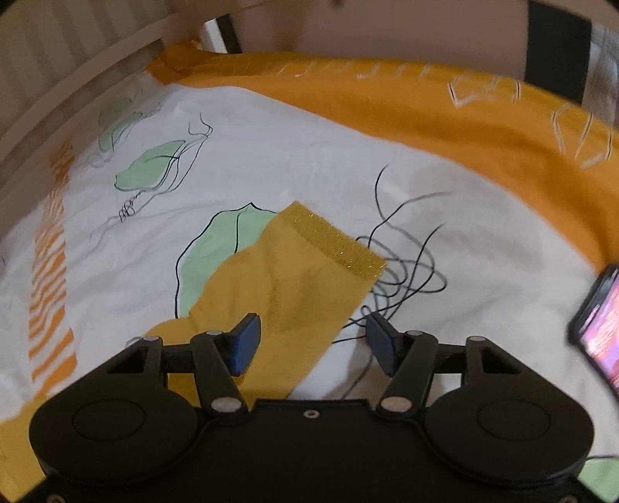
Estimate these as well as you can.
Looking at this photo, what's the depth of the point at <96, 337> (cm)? 18.6
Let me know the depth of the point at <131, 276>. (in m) 0.214
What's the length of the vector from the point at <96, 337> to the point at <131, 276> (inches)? 2.5
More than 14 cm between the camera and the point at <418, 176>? Yes.
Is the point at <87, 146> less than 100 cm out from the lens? Yes.
